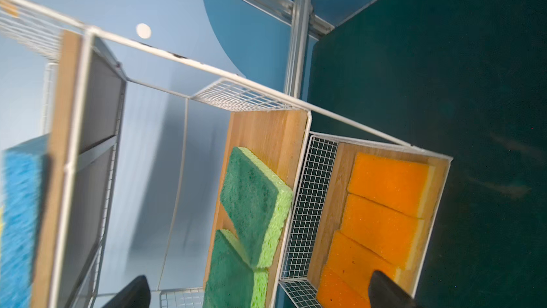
The side-to-side move that centers the gripper on the blue sponge at (x=26, y=160) is 123 millimetres left.
The green sponge at (x=255, y=196) lies ahead of the gripper tips, along the gripper axis, by 107 millimetres.
In the gripper's forward direction, the gap from the tips to the blue sponge at (x=26, y=160) measures 38 millimetres.
Judging by the wrist camera, the tool tip reaches alignment with the blue sponge at (x=26, y=160) by moving up.
